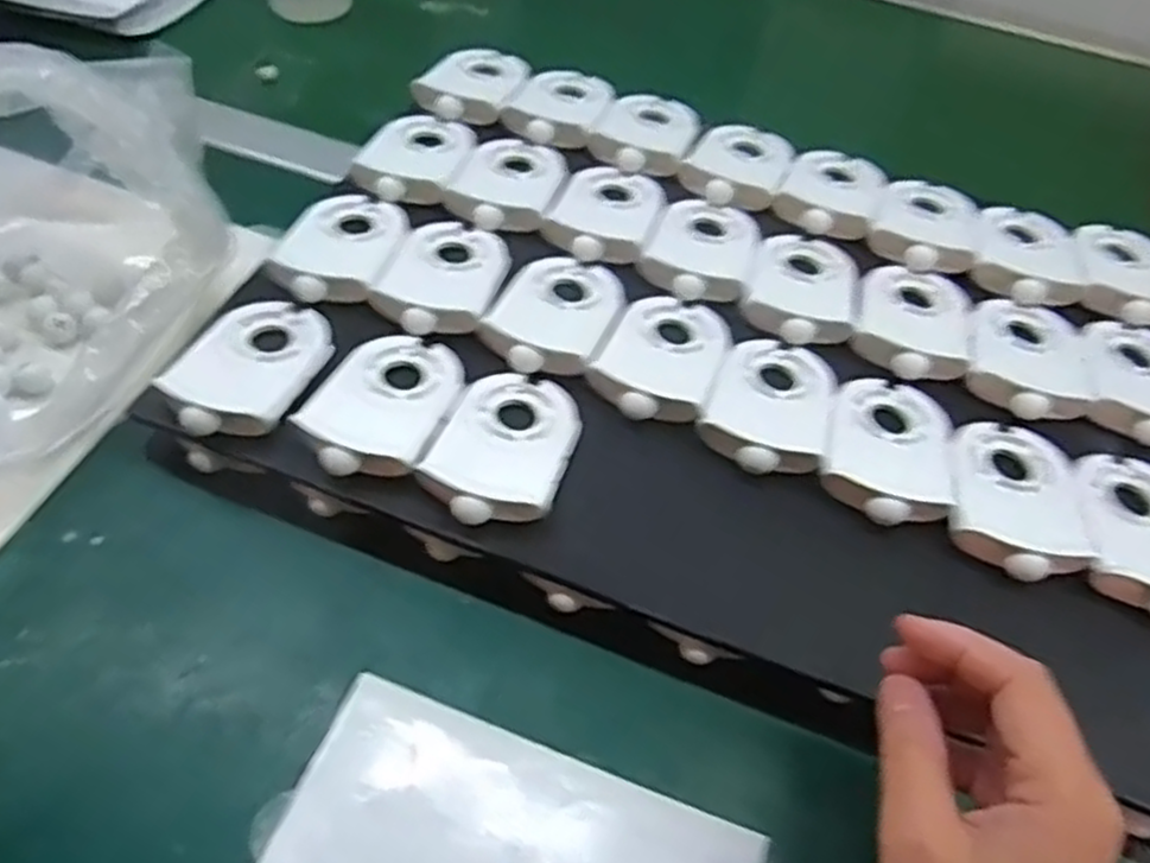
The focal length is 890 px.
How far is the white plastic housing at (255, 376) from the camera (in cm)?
42.1
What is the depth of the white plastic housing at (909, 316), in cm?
47.8
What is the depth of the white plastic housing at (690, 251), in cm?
49.9
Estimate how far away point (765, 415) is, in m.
0.423
